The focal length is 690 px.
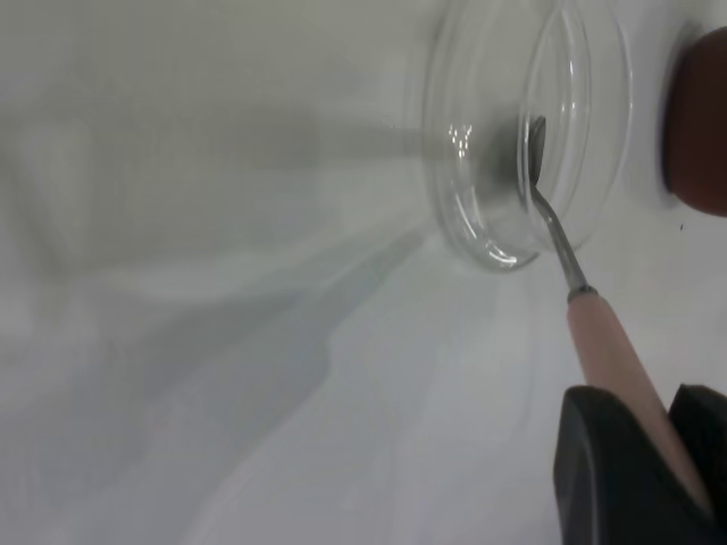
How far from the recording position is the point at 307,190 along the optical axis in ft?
0.518

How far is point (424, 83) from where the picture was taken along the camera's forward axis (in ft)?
0.607

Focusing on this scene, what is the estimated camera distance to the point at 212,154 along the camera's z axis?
13.6 cm

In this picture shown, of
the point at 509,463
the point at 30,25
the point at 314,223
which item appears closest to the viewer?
the point at 30,25

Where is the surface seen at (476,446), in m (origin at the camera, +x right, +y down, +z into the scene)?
(0.037, 0.059, 0.246)

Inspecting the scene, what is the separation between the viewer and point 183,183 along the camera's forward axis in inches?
5.19

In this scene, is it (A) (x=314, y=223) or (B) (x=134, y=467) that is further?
(A) (x=314, y=223)

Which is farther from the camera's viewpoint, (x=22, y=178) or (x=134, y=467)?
(x=134, y=467)

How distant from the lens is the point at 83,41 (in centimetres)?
11.2

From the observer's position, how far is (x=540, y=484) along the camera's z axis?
298 mm

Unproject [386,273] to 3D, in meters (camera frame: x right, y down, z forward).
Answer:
(0.004, -0.002, 0.187)

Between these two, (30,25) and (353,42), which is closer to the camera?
(30,25)

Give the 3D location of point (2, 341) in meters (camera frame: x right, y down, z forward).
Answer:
(-0.058, 0.009, 0.110)

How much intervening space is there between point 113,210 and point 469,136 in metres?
0.117

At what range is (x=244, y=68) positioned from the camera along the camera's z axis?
13.9 cm

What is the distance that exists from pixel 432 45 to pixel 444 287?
70mm

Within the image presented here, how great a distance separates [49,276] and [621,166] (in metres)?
0.259

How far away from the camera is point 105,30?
0.115 meters

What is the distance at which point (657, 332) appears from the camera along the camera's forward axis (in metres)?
0.396

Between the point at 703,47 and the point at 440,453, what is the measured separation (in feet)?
0.796

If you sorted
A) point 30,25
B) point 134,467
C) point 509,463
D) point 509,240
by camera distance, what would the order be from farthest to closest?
point 509,463, point 509,240, point 134,467, point 30,25
